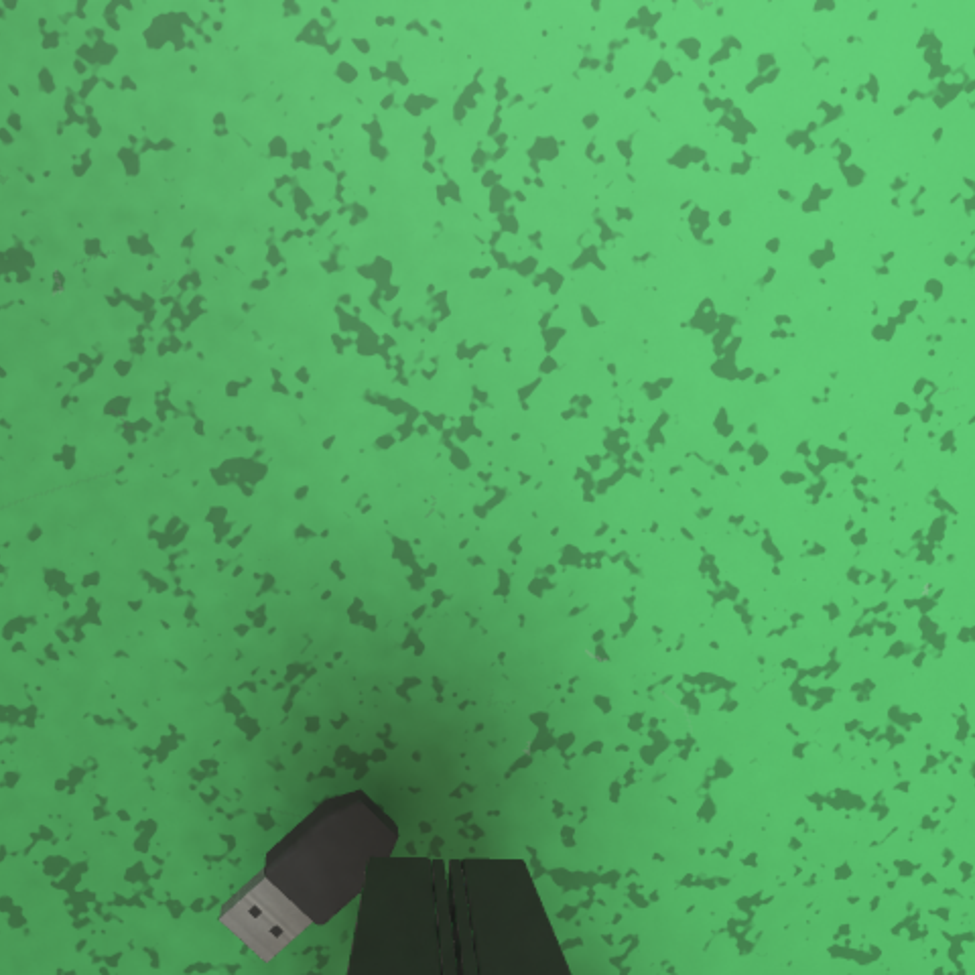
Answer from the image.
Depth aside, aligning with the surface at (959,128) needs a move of 9 centimeters to the right and 11 centimeters up.
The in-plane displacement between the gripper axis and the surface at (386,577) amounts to 1 centimeter to the left and 4 centimeters up.
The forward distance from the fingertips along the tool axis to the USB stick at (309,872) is 3 centimeters.
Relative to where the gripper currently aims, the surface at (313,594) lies 2 centimeters to the left and 4 centimeters up.
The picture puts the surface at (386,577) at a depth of 17 centimeters.
